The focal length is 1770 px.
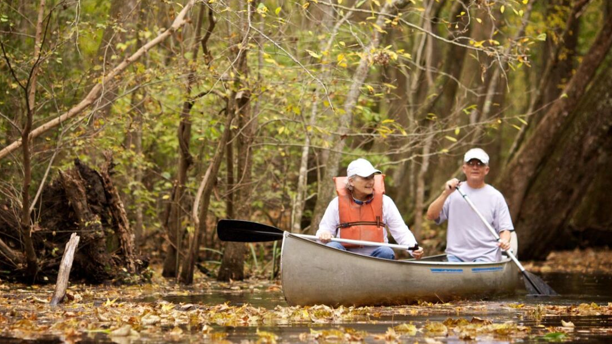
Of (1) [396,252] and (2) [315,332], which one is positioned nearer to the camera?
(2) [315,332]

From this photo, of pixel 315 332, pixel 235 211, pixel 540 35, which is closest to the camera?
pixel 315 332

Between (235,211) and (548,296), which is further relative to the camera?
(235,211)

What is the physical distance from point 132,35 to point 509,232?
785cm

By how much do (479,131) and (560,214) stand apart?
2.13 meters

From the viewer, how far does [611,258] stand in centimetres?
3768

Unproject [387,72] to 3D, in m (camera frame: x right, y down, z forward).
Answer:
(1.89, -2.31, 40.81)

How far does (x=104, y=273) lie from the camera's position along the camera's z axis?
22262 millimetres

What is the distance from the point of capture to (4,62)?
20.9 meters

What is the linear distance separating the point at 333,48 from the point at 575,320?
404 inches

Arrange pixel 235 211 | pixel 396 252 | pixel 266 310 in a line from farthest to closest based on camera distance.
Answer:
pixel 396 252 → pixel 235 211 → pixel 266 310

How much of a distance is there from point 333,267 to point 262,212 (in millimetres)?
14369

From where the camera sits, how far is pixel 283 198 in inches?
1090

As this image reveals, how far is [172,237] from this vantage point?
25.0 metres

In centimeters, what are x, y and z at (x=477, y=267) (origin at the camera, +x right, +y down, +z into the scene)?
(183, 102, 1885)

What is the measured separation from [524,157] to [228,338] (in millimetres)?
20638

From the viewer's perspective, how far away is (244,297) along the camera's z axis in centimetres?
1967

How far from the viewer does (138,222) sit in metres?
26.7

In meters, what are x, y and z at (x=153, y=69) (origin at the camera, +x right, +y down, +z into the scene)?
(-1.87, -1.26, 21.64)

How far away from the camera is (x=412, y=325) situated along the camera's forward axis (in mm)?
12447

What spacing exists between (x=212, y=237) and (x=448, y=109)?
964cm

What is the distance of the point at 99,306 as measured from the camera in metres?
16.1
